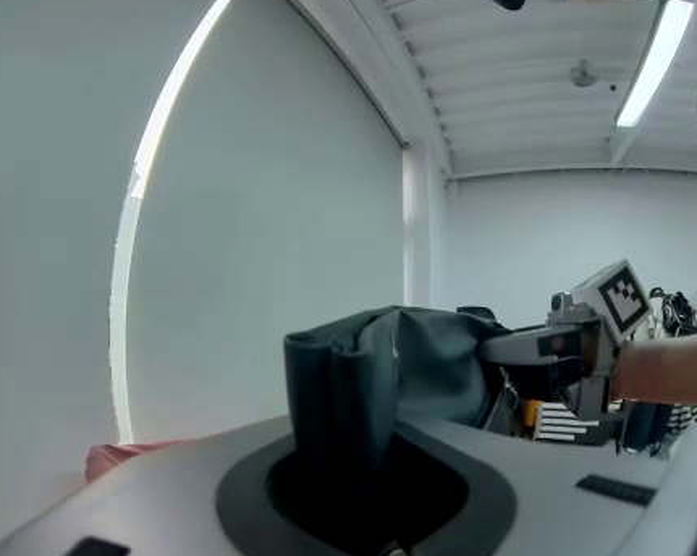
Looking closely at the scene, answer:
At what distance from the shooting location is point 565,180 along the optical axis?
2.132 meters

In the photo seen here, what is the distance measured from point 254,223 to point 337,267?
47.4cm

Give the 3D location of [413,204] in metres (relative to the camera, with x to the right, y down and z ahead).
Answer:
(0.524, -0.603, 1.911)

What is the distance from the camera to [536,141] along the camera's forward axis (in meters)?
2.034

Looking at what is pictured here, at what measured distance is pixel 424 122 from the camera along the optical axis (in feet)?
5.792

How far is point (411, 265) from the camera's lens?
73.56 inches

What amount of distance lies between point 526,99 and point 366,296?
7.163 ft

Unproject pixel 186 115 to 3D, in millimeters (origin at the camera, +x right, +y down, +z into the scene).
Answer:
(-426, -432, 511)

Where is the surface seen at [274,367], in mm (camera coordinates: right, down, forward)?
(-251, 301, 773)

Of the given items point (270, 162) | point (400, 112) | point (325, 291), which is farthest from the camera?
point (400, 112)

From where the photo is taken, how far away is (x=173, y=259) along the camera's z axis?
0.515 metres

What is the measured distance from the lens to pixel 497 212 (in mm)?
2479

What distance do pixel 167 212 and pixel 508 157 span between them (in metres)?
3.174

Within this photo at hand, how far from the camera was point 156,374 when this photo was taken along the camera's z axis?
45.7 centimetres

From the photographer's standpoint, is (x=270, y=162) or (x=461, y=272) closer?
(x=270, y=162)

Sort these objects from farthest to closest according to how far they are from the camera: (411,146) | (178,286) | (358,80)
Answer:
(411,146) → (358,80) → (178,286)

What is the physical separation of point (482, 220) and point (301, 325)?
2.519 metres

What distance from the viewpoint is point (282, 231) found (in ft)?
2.719

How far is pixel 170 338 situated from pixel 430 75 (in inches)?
88.16

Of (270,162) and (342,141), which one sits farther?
(342,141)

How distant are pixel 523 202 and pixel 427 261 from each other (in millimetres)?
1627

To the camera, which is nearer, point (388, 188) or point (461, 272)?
point (388, 188)

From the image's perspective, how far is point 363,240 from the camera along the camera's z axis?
1.335 m
